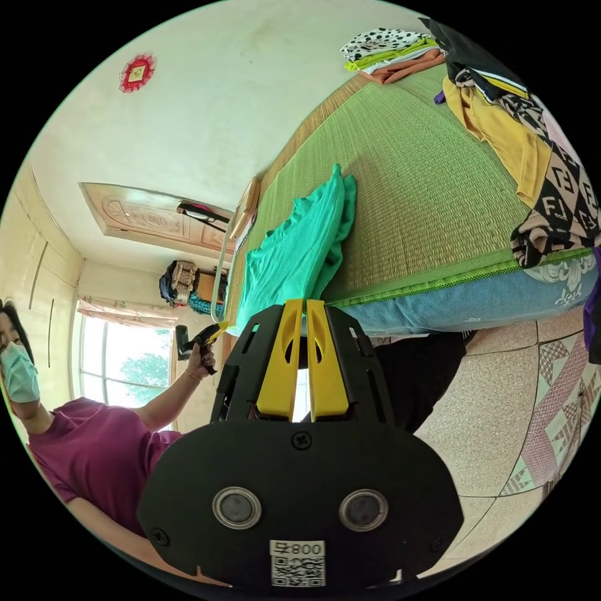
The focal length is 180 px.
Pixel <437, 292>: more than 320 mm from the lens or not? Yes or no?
no

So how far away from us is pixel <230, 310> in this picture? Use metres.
roughly 1.044 m

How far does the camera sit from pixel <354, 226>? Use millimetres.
roughly 299 mm

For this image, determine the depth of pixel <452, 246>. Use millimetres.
roughly 151 mm

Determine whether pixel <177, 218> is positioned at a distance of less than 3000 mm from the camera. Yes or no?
yes

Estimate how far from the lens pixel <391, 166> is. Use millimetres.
roughly 236 mm

